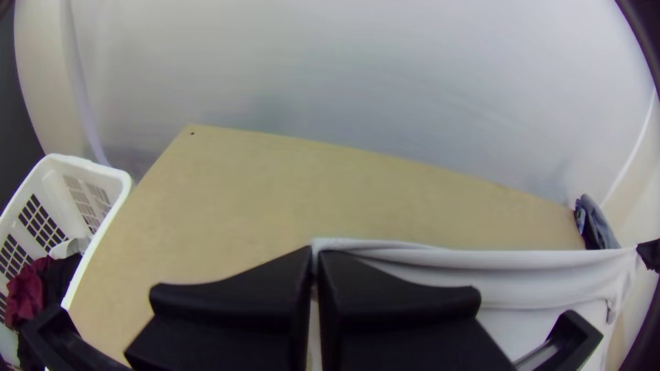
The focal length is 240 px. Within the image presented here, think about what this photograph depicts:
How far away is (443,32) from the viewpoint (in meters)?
0.275

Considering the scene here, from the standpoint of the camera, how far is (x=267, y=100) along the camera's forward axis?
1.315ft

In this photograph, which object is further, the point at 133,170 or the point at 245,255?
the point at 133,170

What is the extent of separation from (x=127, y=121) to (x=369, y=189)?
22.48 inches

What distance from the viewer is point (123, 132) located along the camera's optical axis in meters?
0.456

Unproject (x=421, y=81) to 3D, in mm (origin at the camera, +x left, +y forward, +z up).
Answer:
(-185, 344, 185)

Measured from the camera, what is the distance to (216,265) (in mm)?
206

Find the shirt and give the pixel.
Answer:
[537, 279]

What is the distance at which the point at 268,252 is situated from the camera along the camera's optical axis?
0.225 meters

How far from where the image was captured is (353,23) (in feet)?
0.964

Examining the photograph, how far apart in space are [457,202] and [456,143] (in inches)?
6.56

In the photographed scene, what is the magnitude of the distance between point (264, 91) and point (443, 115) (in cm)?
33.1

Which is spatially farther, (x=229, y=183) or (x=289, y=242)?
(x=229, y=183)

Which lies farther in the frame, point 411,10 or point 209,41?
point 209,41

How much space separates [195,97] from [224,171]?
0.715ft

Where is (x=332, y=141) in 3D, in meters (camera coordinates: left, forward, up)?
(-0.036, 0.446, 0.093)

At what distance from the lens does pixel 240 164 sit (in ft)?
1.018

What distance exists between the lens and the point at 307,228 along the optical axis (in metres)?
0.251
